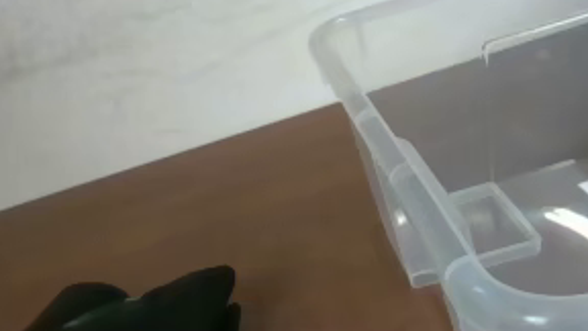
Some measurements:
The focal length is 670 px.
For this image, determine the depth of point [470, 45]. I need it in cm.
39.5 cm

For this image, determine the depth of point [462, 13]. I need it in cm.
38.7 cm

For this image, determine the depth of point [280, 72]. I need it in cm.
61.3 cm

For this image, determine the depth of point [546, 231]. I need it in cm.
38.6 cm

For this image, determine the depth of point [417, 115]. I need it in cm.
40.7 cm

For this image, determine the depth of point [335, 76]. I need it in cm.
30.5 cm

